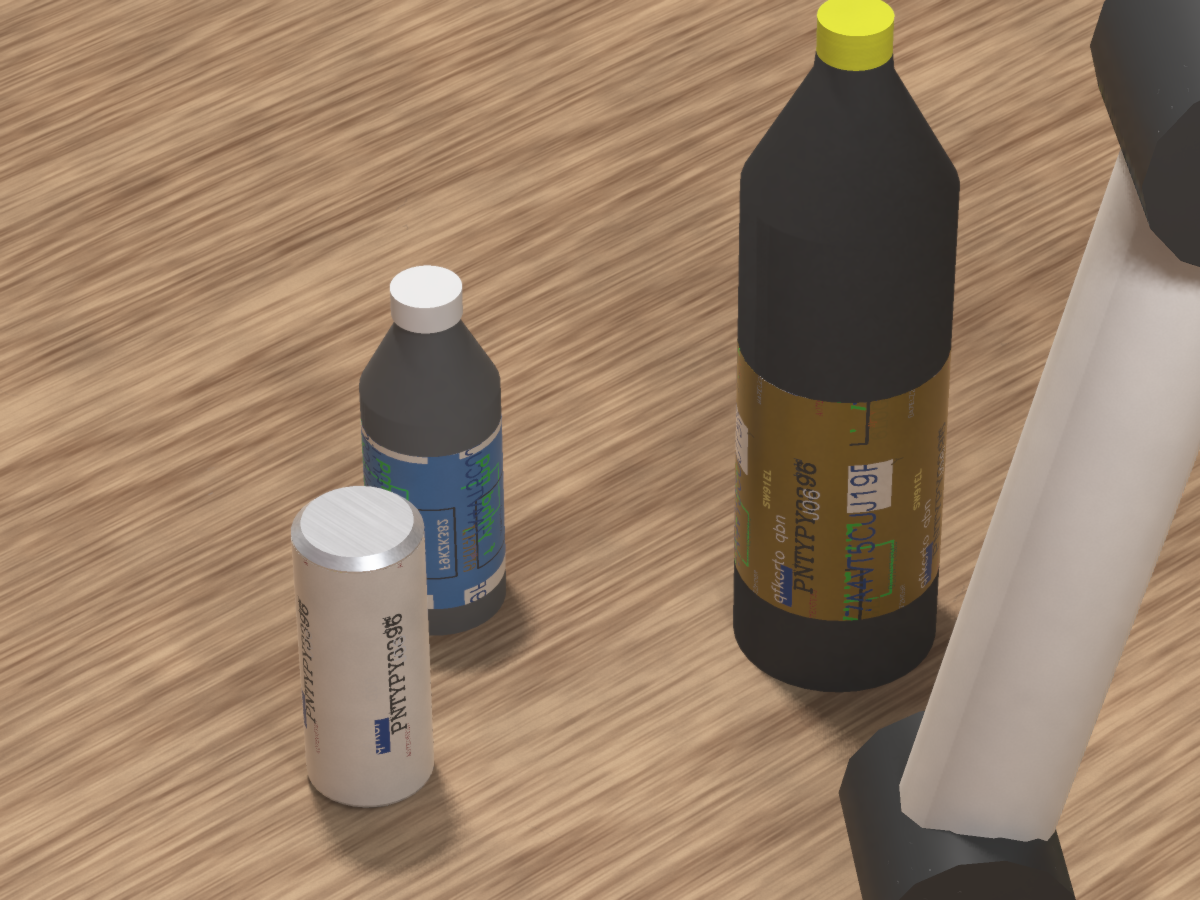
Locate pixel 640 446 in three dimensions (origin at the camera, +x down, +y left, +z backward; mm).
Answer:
(-2, -19, -1941)

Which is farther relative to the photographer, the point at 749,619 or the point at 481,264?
the point at 481,264

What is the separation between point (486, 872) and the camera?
5.646 ft

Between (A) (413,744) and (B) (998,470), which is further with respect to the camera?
(B) (998,470)

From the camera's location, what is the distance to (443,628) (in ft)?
6.021

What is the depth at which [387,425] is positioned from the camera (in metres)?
1.773

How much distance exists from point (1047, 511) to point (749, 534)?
1.369 ft

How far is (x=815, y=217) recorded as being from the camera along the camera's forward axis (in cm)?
166.4

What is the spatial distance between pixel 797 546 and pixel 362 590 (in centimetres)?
19.7

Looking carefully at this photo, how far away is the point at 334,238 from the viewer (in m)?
2.073

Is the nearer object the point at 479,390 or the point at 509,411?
the point at 479,390

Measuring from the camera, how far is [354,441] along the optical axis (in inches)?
76.59

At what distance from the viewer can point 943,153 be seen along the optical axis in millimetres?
1689

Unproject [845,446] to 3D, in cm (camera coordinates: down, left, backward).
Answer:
(-0.1, -10.0, -172.4)

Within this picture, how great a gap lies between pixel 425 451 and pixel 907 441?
20.3 centimetres

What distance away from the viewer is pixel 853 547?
175.7cm

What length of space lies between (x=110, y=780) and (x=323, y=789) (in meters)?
0.091
